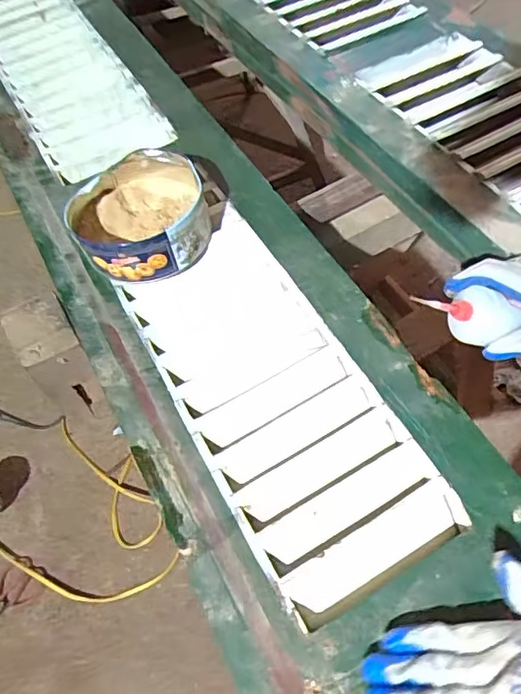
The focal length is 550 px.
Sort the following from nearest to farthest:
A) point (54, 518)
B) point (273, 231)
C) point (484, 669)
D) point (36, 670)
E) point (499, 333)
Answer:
point (484, 669), point (499, 333), point (273, 231), point (36, 670), point (54, 518)

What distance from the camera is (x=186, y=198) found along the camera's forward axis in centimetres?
64.9

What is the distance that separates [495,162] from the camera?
0.616 m

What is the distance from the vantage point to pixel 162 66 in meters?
0.766

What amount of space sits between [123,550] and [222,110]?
147.1 centimetres

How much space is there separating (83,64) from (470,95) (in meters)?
0.556

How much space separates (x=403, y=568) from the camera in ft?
1.507

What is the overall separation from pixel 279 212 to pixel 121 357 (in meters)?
0.252

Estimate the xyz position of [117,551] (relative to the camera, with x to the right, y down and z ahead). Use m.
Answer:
(-0.294, 0.422, 1.134)

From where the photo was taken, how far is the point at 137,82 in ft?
2.552

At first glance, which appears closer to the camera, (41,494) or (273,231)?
(273,231)

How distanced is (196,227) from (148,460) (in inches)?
9.79

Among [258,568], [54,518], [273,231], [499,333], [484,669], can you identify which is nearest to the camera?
[484,669]

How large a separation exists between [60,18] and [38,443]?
0.850 meters

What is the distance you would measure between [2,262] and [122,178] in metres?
1.069

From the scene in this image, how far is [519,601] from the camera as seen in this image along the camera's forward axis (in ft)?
1.307

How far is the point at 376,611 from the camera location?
16.61 inches

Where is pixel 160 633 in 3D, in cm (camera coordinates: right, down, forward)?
(-18.9, 54.4, 104.6)

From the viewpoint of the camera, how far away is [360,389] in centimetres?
52.3

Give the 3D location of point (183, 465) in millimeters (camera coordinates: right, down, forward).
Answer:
(-68, 106, 490)

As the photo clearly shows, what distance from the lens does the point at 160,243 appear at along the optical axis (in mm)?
565

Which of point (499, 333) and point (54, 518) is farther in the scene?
point (54, 518)

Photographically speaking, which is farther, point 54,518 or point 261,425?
point 54,518
